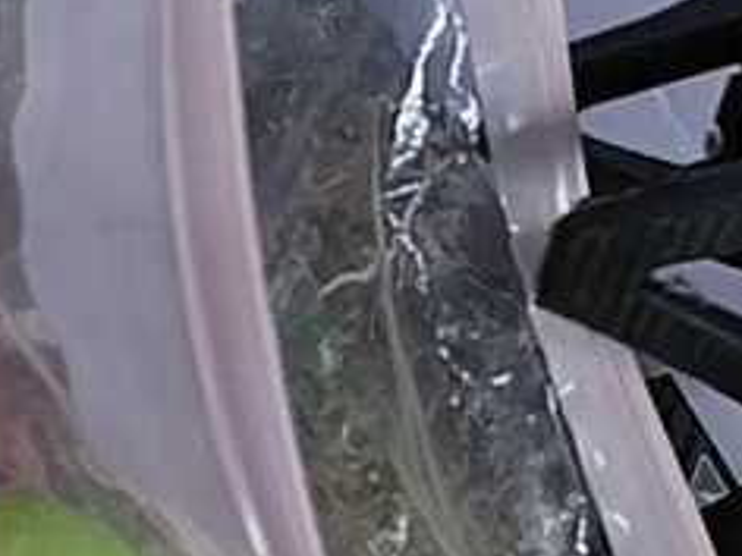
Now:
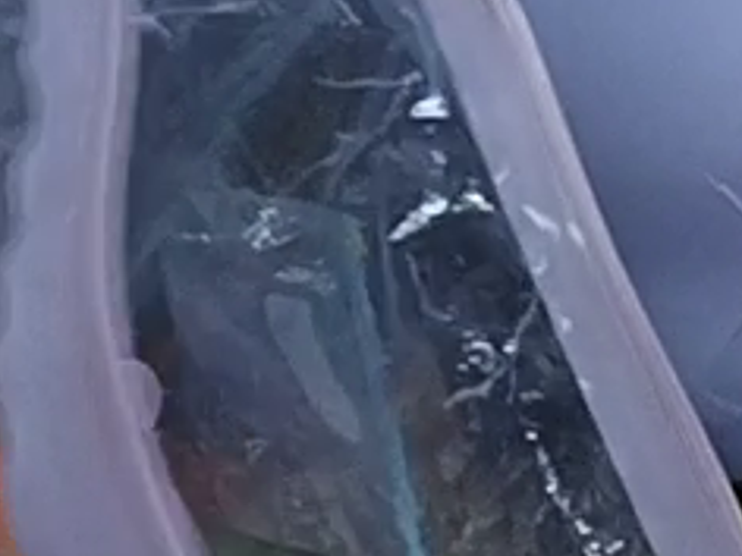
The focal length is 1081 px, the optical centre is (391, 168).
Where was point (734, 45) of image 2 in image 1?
out of view
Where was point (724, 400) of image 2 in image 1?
hidden
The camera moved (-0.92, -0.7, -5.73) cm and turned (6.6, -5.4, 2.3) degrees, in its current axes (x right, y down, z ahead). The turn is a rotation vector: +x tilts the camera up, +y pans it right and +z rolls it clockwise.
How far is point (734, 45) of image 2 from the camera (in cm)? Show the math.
In image 1: out of view, so can't triangulate
Depth by eye ≈ 73.3 cm
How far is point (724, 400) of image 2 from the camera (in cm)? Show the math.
In image 1: hidden, so can't triangulate
Depth by eye ≈ 80.1 cm
